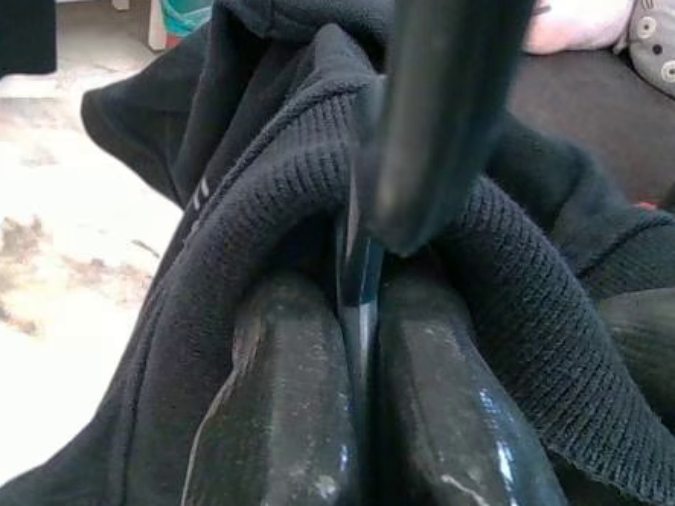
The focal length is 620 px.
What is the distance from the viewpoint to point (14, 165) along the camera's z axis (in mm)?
1173

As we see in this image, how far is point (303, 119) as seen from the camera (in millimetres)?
96

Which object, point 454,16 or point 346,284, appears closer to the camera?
point 454,16

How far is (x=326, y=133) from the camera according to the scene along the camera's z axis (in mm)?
90

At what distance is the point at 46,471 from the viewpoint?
0.433 ft

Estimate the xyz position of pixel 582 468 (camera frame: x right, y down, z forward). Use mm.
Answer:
(33, 29, 85)

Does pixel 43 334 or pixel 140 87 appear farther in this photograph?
pixel 43 334

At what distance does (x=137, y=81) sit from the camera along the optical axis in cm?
21.8

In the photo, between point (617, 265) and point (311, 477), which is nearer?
point (311, 477)

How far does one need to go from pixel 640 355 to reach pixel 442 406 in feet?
0.21

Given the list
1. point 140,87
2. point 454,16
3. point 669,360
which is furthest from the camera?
point 140,87

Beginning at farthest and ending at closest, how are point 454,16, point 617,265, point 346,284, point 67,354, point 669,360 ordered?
1. point 67,354
2. point 617,265
3. point 669,360
4. point 346,284
5. point 454,16

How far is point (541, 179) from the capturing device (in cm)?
14.9

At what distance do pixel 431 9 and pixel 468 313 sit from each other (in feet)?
0.16

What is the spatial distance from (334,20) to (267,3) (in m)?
0.02

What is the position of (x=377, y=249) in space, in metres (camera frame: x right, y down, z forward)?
(0.004, 0.000, 0.068)

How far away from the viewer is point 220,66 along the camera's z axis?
166 millimetres

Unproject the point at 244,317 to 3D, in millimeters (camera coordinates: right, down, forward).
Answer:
(-12, 8, 77)

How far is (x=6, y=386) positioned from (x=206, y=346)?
3.051 feet

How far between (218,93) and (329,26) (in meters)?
0.04

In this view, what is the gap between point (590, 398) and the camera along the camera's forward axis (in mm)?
83

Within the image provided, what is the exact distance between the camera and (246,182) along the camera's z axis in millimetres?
85
